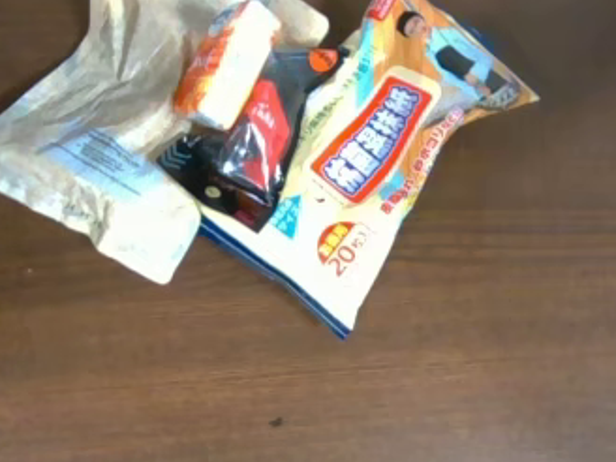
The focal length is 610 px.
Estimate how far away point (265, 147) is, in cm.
38.4
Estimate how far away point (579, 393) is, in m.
0.419
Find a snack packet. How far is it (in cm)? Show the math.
Location: (421, 81)
Edge pixels: (269, 273), (464, 30)
Apparent size = sqrt((464 - 269)^2 + (273 - 30)^2) = 312 px
Actual size: about 19.9 cm
Distance = focal length * actual size / apparent size = 610 * 19.9 / 312 = 38.9 cm
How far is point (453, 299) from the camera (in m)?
0.422
